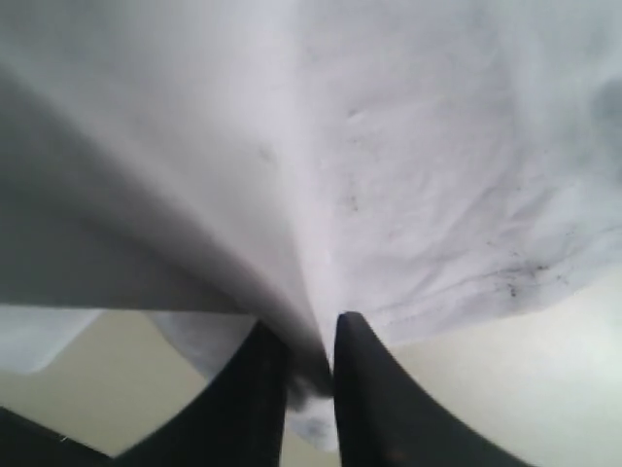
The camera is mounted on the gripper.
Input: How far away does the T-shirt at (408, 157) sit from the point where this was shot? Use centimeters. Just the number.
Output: 12.8
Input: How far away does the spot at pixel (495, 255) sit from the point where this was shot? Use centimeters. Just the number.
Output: 14.3
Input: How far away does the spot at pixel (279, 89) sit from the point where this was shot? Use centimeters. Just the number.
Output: 11.4
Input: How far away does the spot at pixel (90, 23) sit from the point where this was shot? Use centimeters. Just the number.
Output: 10.2
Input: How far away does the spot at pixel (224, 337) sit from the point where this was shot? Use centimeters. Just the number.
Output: 14.8
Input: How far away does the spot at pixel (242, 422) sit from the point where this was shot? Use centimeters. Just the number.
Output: 7.1
